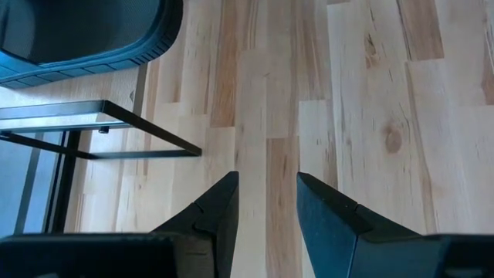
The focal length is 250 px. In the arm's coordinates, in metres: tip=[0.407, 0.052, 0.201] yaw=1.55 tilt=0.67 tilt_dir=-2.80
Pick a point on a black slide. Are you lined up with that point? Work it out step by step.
Black slide: at (69, 38)
Where the gripper would land if lowered vertically: (305, 201)
Error right in the picture: about -0.183 m
Error up in the picture: about 0.135 m
Picture right, in the arm's axes = (cos(yaw), sin(yaw)) = (cos(1.55), sin(1.55)) = (0.021, 1.000)
Picture up, in the arm's axes = (-sin(yaw), cos(yaw)) = (-1.000, 0.021)
Move = error right * picture right + error up * picture up = -0.183 * (0.021, 1.000) + 0.135 * (-1.000, 0.021) = (-0.139, -0.180) m
Goal = tip + move = (0.407, 0.052) + (-0.139, -0.180) = (0.268, -0.128) m
Length of the move = sqrt((-0.139)^2 + (-0.180)^2) = 0.227 m
Lined up (within 0.02 m)? 0.227 >= 0.02, so no
